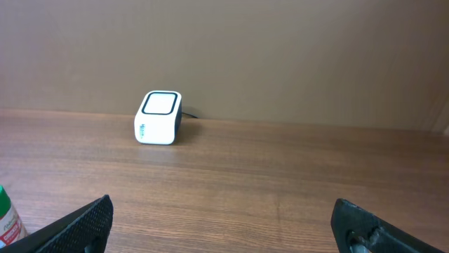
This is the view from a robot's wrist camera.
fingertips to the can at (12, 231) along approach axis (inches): 4.0
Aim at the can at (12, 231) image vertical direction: down
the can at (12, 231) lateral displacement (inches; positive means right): -8.9
